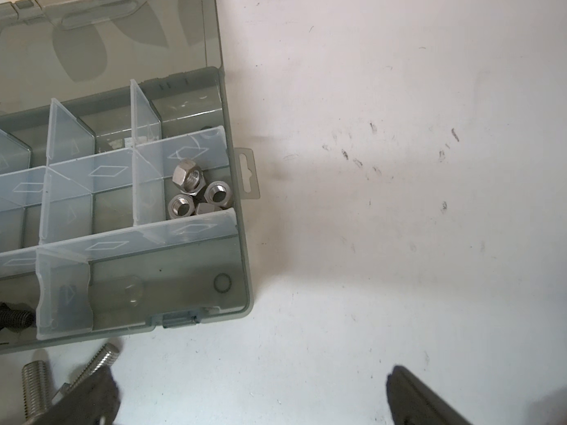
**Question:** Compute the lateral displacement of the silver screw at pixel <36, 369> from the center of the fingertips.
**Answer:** left by 6.9 inches

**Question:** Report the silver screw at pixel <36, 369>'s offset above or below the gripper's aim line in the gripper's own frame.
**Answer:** down by 4.3 inches

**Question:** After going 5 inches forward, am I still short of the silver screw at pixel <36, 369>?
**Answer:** no

